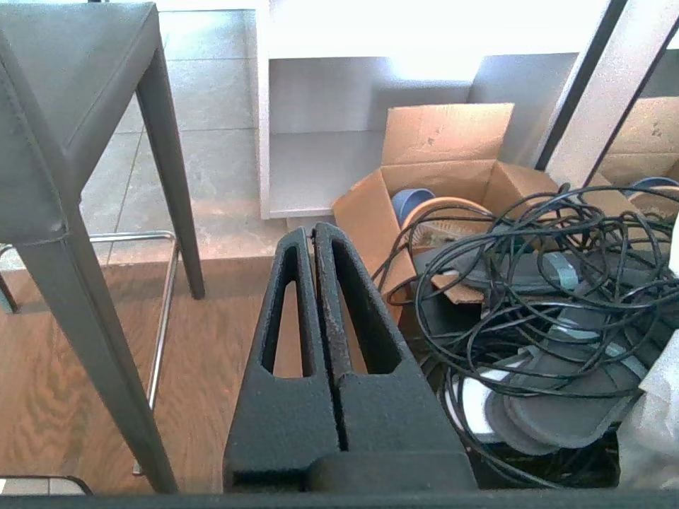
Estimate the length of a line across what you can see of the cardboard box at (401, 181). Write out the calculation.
True span ≈ 36.0 cm
Opposite edges: (334, 212), (503, 136)
Apparent span = √((503 − 334)² + (212 − 136)²) = 185 px
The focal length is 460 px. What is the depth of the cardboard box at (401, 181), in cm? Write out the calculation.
Depth = focal length × true span / apparent span = 460 × 36.0 / 185 = 89.5 cm
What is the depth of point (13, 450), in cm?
73.1
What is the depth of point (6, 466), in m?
0.714
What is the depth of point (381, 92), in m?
1.176
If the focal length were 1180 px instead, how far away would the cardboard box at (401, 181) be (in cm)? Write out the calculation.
Depth = focal length × true span / apparent span = 1180 × 36.0 / 185 = 229.6 cm
